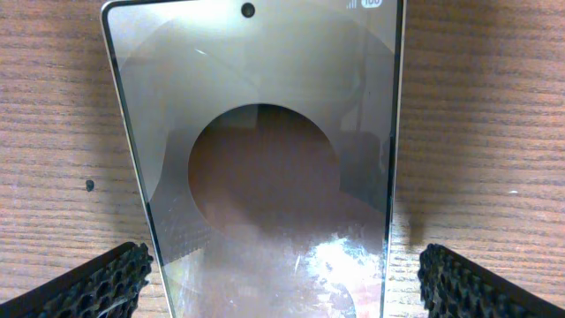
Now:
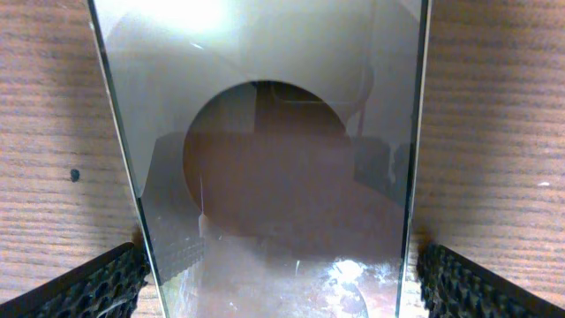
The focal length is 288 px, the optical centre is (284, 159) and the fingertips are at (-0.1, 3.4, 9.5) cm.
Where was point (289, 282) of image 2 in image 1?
[283, 281]
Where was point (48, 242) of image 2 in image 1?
[65, 246]
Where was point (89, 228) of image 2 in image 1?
[102, 233]
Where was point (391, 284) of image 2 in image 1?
[376, 283]
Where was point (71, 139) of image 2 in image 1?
[87, 153]
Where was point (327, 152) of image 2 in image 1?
[318, 164]
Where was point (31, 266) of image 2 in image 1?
[48, 267]
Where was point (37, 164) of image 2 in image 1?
[56, 176]
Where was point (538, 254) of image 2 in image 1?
[510, 255]
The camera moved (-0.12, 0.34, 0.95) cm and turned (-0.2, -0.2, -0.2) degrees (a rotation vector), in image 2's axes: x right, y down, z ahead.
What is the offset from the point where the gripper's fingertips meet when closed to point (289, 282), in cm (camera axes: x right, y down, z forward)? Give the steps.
Same point in image 1: (283, 281)
Lens distortion: small
Without the rotation = (283, 281) rotated by (0.2, 0.2, 0.2) degrees = (284, 280)
Parallax in x = 284 - 289 = -5 px, too small to triangulate
Depth by eye ≈ 9.7 cm
Right of the camera = (x - centre x) * depth / focal length = (289 - 284) * 9.7 / 288 = 0.2 cm
Down from the camera = (y - centre y) * depth / focal length = (282 - 159) * 9.7 / 288 = 4.1 cm
Offset = (right, down, depth) - fingertips = (0.2, 4.1, 9.7) - (-0.1, 3.4, 9.5) = (0.3, 0.7, 0.2) cm
Between the fingers? yes
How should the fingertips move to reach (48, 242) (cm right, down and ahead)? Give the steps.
Same point in image 1: (65, 246)
Lens distortion: small
Without the rotation = (65, 246) rotated by (0.2, 0.2, 0.2) degrees = (67, 244)
Parallax in x = 67 - 48 = 19 px
Pixels from centre = 67 - 284 = -217 px
Depth = (focal length * move right - pixels from centre * move ahead) / parallax = (288 * (-0.12) - (-217) * 0.95) / 19 = (-34.56 - (-206.15)) / 19 = 171.59 / 19 = 9.0 cm
Right of the camera = (x - centre x) * depth / focal length = (48 - 284) * 9.0 / 288 = -7.4 cm
Down from the camera = (y - centre y) * depth / focal length = (242 - 159) * 9.0 / 288 = 2.6 cm
Offset = (right, down, depth) - fingertips = (-7.4, 2.6, 9.0) - (-0.1, 3.4, 9.5) = (-7.3, -0.8, -0.5) cm
Between the fingers? no
